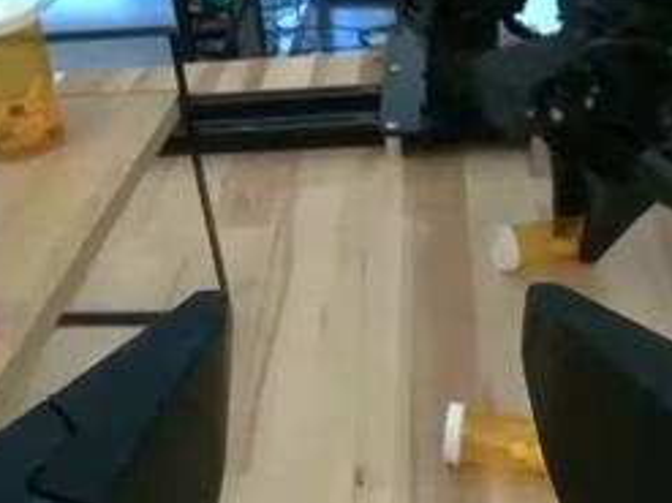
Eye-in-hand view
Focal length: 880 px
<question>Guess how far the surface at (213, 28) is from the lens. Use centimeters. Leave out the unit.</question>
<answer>258.4</answer>
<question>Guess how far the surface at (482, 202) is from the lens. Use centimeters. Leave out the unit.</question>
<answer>60.2</answer>
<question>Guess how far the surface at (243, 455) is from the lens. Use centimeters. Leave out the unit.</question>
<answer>43.3</answer>
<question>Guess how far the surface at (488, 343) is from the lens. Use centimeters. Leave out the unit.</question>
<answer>48.3</answer>
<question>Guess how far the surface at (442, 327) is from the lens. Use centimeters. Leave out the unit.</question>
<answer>49.7</answer>
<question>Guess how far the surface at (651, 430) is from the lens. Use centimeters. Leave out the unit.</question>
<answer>7.8</answer>
